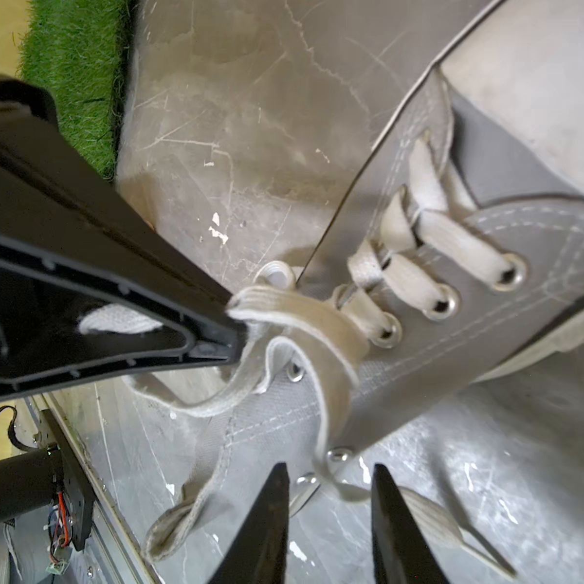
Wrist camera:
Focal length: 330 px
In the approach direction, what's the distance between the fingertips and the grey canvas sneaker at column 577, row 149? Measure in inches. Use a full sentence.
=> In the gripper's forward direction, the gap from the tips to the grey canvas sneaker at column 577, row 149 measures 0.6 in.
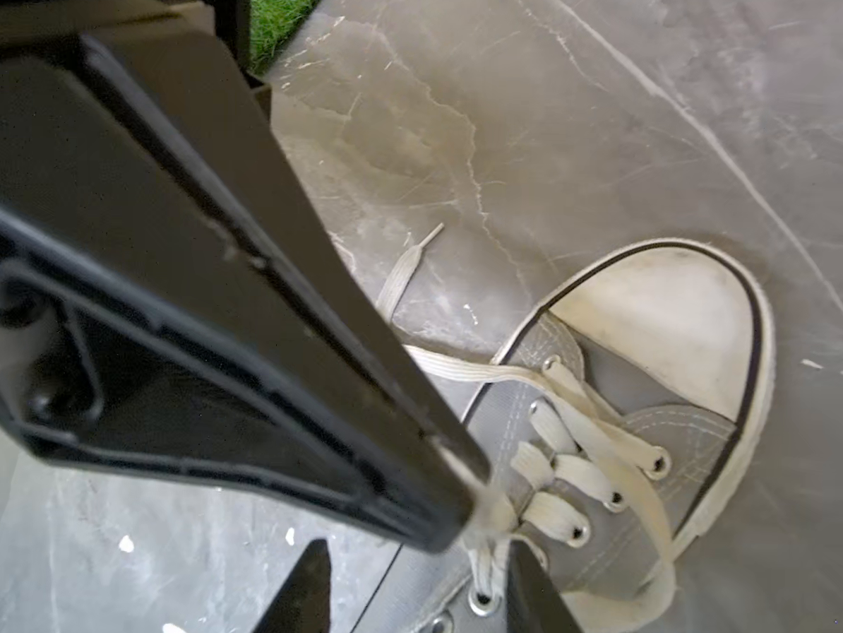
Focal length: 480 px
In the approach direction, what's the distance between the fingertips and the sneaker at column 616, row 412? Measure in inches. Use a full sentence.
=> In the gripper's forward direction, the gap from the tips to the sneaker at column 616, row 412 measures 2.5 in.
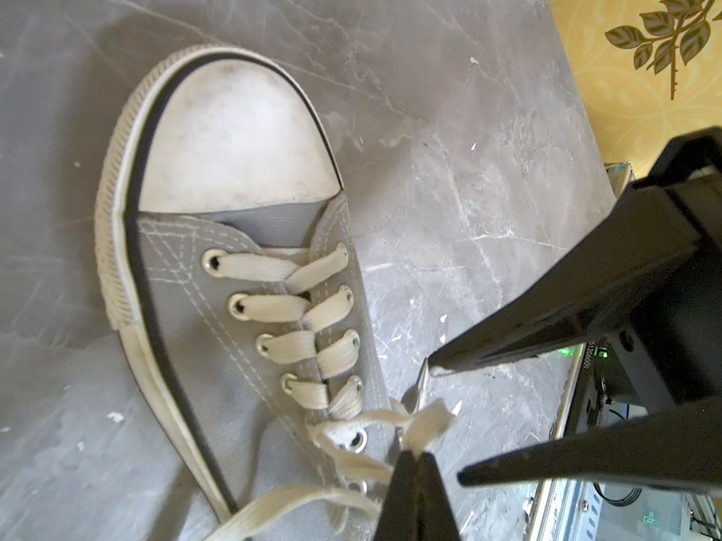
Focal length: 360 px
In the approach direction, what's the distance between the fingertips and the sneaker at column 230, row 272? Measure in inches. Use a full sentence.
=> In the gripper's forward direction, the gap from the tips to the sneaker at column 230, row 272 measures 1.6 in.
